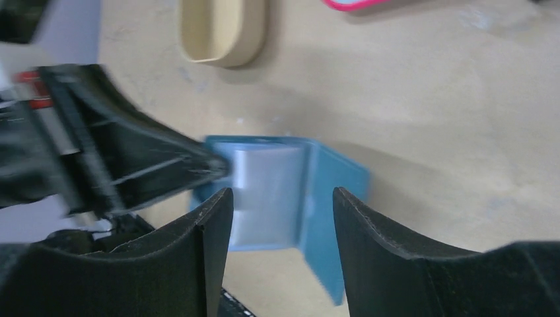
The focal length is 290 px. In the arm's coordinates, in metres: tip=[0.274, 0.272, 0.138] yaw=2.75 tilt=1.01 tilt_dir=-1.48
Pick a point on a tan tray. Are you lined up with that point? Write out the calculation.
Tan tray: at (222, 26)
Going straight down, the gripper lands at: (371, 174)
Error right in the image: about -0.182 m
Error up in the image: about 0.171 m
Image right, in the arm's axes = (cos(yaw), sin(yaw)) = (cos(2.75), sin(2.75)) = (-0.924, 0.382)
Image up, in the arm's axes = (-sin(yaw), cos(yaw)) = (-0.382, -0.924)
Move = error right * image right + error up * image up = -0.182 * (-0.924, 0.382) + 0.171 * (-0.382, -0.924) = (0.103, -0.228) m
New position = tip + move = (0.274, 0.272) + (0.103, -0.228) = (0.377, 0.044) m
Length of the move = sqrt(0.103^2 + (-0.228)^2) = 0.250 m
Lined up (within 0.02 m)? 0.250 >= 0.02, so no
